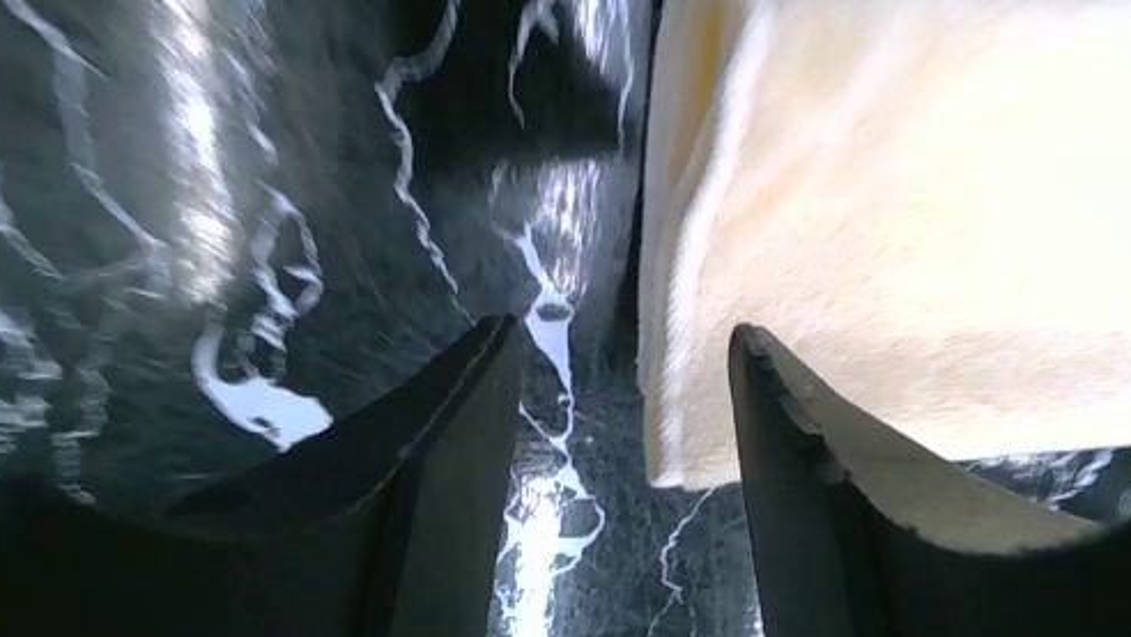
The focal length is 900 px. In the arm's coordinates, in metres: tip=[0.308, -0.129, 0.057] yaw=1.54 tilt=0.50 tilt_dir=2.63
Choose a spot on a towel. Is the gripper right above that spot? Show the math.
Towel: pixel (1028, 173)
Going straight down, the gripper lands at: (571, 230)
Offset right in the image ≈ 0.095 m
Offset up in the image ≈ 0.013 m
Image right, in the arm's axes = (cos(yaw), sin(yaw)) = (cos(1.54), sin(1.54)) = (0.031, 1.000)
Image up, in the arm's axes = (-sin(yaw), cos(yaw)) = (-1.000, 0.031)
Move = offset right × image right + offset up × image up = 0.095 × (0.031, 1.000) + 0.013 × (-1.000, 0.031) = (-0.010, 0.095) m
Target = tip + move = (0.308, -0.129) + (-0.010, 0.095) = (0.298, -0.034) m
Distance to move = √((-0.010)² + 0.095²) = 0.096 m
Lined up (within 0.02 m)? 0.096 ≥ 0.02, so no
